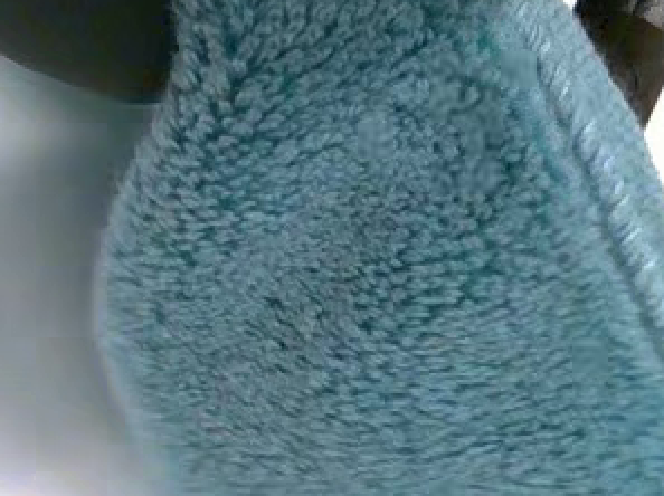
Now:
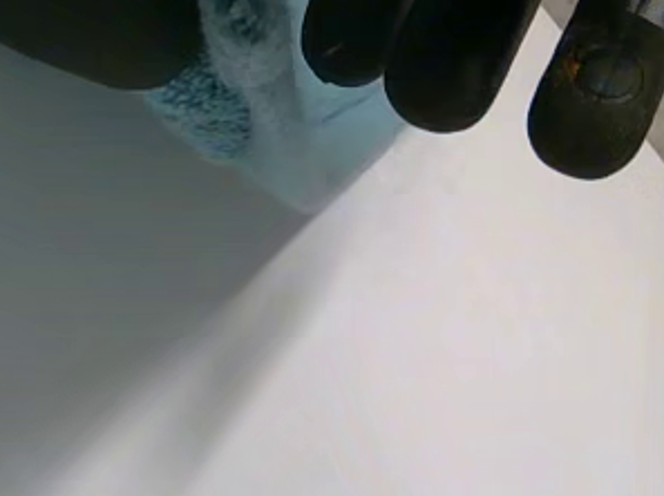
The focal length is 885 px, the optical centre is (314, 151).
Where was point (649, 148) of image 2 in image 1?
out of view
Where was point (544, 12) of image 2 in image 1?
out of view
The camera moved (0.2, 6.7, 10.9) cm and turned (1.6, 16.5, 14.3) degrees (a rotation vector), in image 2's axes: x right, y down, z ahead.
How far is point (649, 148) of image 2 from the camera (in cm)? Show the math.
In image 1: out of view, so can't triangulate
Depth ≈ 62.0 cm
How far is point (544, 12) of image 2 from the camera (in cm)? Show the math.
In image 1: out of view, so can't triangulate
Depth ≈ 62.3 cm
